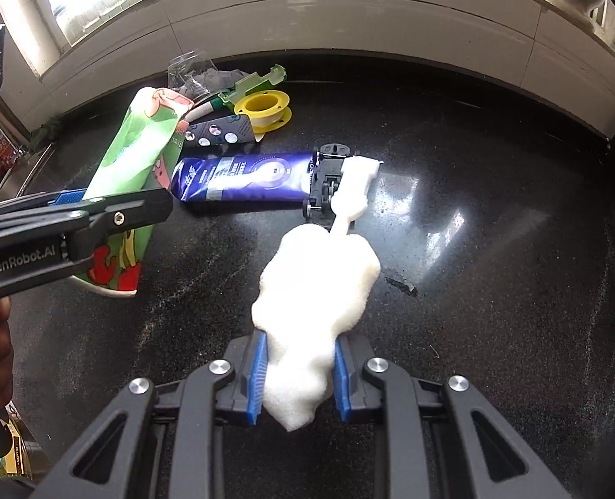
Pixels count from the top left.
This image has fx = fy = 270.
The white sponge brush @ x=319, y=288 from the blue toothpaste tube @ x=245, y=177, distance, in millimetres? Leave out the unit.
127
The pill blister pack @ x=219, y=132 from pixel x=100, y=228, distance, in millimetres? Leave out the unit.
169
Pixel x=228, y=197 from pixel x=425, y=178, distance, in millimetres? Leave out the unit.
157
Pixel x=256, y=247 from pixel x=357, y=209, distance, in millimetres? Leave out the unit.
89
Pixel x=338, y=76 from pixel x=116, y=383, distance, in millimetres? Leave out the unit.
375
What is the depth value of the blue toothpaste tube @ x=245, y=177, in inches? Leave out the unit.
7.8
